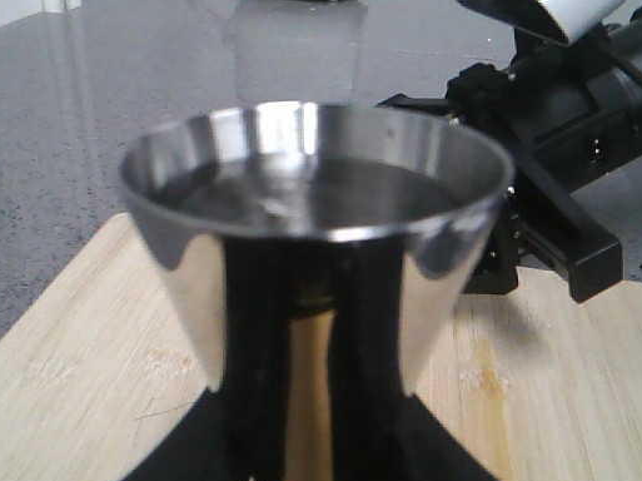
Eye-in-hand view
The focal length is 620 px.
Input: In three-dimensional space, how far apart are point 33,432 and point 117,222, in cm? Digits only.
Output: 13.7
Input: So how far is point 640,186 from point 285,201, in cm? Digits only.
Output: 41.6
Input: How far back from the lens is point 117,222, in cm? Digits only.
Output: 32.2
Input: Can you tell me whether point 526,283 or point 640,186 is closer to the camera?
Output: point 526,283
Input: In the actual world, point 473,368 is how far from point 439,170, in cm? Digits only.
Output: 17.1
